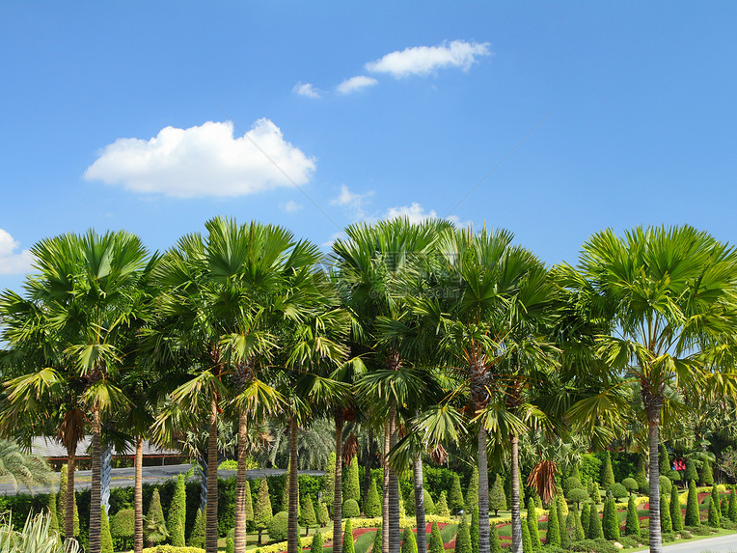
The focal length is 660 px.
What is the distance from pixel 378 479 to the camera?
1358 inches

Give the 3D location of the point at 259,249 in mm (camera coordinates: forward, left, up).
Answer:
(14894, 2429, 604)

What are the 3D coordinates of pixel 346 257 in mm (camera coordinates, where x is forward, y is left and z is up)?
(16287, 531, 473)

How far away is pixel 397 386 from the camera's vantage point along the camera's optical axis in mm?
13910

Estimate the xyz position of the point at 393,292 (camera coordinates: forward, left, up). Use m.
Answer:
(15.13, -0.57, -0.38)

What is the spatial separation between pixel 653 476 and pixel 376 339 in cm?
664

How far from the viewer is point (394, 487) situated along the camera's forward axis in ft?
54.4

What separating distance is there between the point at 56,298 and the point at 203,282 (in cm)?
354

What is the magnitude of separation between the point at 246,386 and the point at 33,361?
207 inches

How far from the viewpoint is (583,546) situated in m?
25.6

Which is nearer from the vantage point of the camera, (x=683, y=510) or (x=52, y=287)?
(x=52, y=287)

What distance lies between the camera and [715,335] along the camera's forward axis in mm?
12861

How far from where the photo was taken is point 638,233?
13.5 meters

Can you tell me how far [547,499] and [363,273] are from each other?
10467 mm

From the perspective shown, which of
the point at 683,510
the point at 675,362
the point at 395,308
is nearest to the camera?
the point at 675,362

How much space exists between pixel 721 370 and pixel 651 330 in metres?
1.56

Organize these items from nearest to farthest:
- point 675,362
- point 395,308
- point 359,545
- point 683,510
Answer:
1. point 675,362
2. point 395,308
3. point 359,545
4. point 683,510

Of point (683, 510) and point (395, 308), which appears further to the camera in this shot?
point (683, 510)

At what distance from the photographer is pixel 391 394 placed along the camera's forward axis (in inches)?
561

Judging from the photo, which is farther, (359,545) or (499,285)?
(359,545)

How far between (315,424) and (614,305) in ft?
93.8

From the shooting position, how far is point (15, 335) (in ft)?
49.6

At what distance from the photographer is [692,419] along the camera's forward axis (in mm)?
43199
